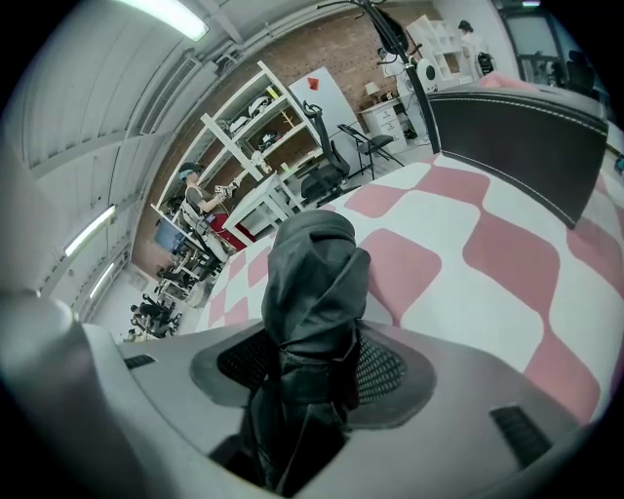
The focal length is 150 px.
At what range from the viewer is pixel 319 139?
1659 millimetres

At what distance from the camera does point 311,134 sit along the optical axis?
6.802 feet

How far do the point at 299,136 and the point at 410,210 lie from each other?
2706 millimetres

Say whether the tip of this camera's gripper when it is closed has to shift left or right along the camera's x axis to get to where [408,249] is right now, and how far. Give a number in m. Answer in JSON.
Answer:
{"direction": "right", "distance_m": 0.097}

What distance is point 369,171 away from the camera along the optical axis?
1925 millimetres

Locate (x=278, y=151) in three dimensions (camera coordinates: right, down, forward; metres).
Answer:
(-0.576, -1.668, 2.262)

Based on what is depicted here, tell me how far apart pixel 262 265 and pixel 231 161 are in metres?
2.89

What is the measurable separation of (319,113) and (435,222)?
146.1 centimetres

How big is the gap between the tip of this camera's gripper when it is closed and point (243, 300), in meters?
0.18

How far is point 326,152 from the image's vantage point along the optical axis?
1.29m

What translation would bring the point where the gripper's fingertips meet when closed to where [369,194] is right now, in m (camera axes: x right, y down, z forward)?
(0.095, -0.136, 0.106)

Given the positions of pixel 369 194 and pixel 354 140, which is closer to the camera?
pixel 369 194

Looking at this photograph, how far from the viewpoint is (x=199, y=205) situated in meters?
1.25

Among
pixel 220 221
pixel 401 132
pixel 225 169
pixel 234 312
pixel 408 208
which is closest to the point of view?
pixel 408 208

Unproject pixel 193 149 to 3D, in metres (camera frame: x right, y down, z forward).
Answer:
(-1.776, -1.481, 1.620)

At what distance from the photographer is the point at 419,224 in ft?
0.42

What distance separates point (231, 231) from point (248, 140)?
177.8cm

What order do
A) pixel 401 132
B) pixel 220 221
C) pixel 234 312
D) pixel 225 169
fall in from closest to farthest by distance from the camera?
pixel 234 312 → pixel 220 221 → pixel 401 132 → pixel 225 169

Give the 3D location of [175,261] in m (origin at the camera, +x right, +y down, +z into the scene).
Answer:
(-4.033, 0.406, 3.438)

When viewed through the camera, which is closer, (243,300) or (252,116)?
(243,300)

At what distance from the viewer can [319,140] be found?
1.67m

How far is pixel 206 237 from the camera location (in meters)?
1.42

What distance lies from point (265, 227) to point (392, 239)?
285.1 cm

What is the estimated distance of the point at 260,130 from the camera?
1.97 meters

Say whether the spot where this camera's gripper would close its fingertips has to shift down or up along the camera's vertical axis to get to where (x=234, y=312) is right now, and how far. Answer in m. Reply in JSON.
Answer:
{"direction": "down", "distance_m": 0.059}

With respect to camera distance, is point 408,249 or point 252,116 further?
point 252,116

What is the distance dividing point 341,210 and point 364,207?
0.130 ft
